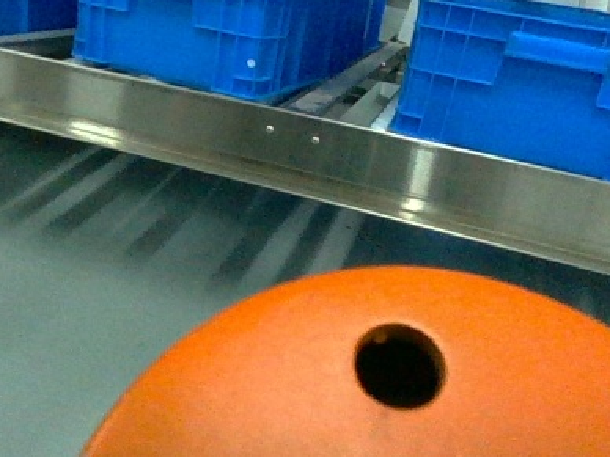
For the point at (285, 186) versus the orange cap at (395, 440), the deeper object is the point at (285, 186).
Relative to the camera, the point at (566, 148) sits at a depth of 74.4 centimeters.
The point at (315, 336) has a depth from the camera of 7.8 centimeters.
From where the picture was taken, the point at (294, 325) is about 7.9 centimeters away.
